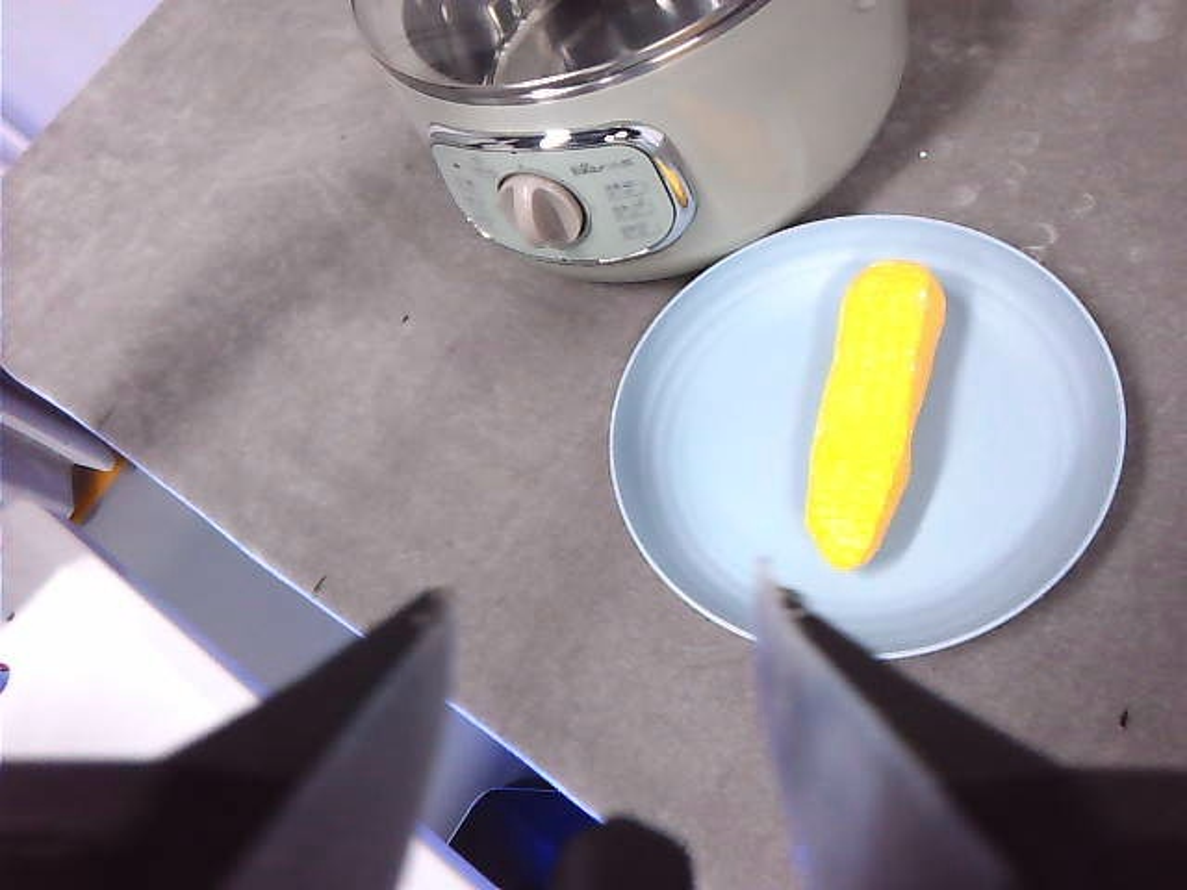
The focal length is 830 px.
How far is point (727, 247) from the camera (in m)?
0.390
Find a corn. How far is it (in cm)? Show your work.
Pixel: (893, 306)
Edge pixels: (836, 565), (904, 261)
Size in pixels = √((904 - 836)² + (565 - 261)²) = 312 px
Physical size ≈ 12.8 cm
Depth = focal length × physical size / size in pixels = 830 × 12.8 / 312 = 34.1 cm
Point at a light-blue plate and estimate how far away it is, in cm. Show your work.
Pixel: (1021, 434)
Edge pixels: (619, 395), (1118, 468)
Size in pixels = √((1118 - 619)² + (468 - 395)²) = 504 px
Physical size ≈ 19.9 cm
Depth = focal length × physical size / size in pixels = 830 × 19.9 / 504 = 32.8 cm
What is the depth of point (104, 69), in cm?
73.4
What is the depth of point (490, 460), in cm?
41.7
